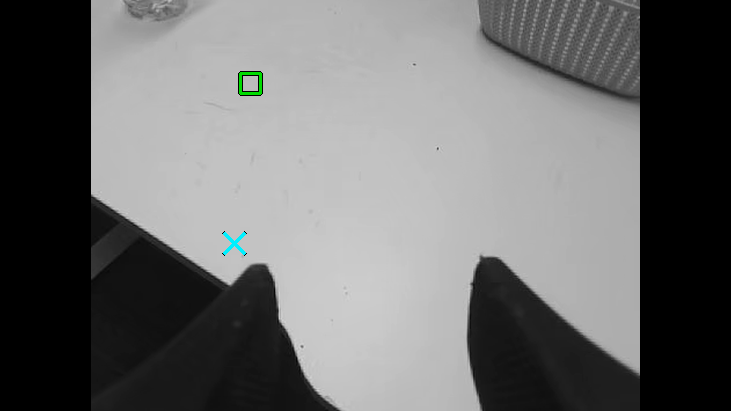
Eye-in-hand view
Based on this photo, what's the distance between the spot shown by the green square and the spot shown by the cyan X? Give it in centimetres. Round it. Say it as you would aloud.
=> sixteen centimetres
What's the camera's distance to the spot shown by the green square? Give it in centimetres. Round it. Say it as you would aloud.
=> forty-nine centimetres
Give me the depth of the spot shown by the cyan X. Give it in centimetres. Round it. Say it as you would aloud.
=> thirty-nine centimetres
